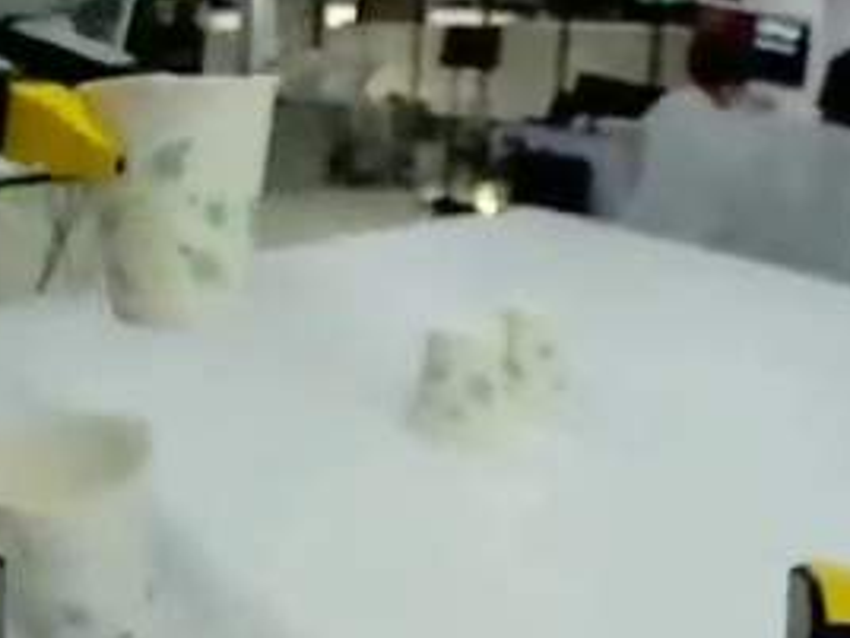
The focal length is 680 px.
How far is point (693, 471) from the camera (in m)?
0.420
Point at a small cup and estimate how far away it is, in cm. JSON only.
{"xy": [458, 404], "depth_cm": 43.9}
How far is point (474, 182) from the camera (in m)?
5.624
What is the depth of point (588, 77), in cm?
506.7
